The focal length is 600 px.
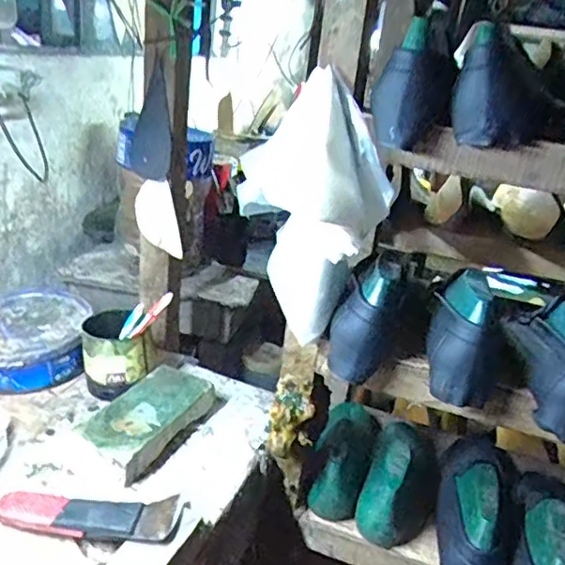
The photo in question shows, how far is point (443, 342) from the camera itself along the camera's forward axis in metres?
0.606

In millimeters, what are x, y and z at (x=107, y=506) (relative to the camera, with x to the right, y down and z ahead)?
(-177, 226, 604)

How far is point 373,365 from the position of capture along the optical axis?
2.101 ft

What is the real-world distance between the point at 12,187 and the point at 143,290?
38.4 cm

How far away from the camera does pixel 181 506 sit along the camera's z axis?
0.626 metres

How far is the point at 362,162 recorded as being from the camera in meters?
0.593

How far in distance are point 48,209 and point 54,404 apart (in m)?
0.527

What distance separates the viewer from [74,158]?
1220 mm

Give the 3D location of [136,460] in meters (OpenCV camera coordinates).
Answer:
(-0.161, 0.196, 0.658)

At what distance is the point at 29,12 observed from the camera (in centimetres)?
119.1

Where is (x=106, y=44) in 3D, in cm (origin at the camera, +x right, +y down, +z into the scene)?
(-39.0, -52.7, 132.4)

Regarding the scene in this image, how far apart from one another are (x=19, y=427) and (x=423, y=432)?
62.1 centimetres

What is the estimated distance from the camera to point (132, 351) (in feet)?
2.545

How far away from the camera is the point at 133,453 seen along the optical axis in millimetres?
658

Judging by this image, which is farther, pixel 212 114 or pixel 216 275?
pixel 212 114

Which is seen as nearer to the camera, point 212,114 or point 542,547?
point 542,547

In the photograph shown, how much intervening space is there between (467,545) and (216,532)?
0.283m

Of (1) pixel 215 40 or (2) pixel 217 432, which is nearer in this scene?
(2) pixel 217 432

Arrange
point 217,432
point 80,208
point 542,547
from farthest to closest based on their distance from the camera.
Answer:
point 80,208, point 217,432, point 542,547

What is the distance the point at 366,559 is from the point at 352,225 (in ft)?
1.406

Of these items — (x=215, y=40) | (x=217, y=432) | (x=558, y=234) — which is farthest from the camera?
(x=215, y=40)

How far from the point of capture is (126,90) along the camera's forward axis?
1290mm

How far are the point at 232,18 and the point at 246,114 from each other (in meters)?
0.262
